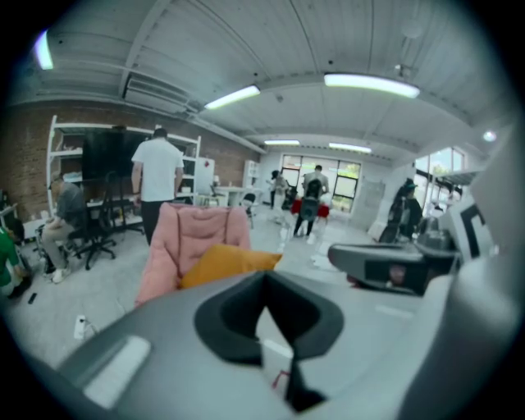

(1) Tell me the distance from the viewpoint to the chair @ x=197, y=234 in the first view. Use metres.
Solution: 0.8 metres
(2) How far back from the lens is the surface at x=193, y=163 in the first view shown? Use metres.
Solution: 2.7 metres
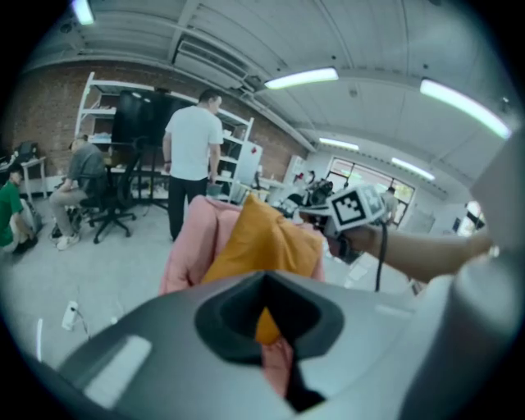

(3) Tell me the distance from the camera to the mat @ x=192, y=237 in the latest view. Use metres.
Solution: 0.4 metres
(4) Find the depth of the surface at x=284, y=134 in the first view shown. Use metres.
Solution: 3.4 metres
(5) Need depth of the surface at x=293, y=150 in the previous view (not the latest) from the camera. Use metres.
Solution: 5.1 metres
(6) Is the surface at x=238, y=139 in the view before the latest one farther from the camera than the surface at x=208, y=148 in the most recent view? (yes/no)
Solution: yes
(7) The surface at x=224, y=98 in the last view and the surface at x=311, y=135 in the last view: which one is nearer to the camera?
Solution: the surface at x=224, y=98 in the last view
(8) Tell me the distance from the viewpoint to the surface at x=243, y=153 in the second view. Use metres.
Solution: 2.5 metres
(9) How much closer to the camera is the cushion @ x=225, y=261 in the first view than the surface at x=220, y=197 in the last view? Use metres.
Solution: 2.0 metres
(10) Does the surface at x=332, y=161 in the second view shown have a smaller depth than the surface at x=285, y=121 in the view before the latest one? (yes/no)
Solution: no
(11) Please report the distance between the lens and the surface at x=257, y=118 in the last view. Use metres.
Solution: 2.9 metres
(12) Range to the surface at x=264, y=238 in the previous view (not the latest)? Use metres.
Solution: 2.4 metres
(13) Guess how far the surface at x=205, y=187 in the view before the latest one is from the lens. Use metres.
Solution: 3.0 metres
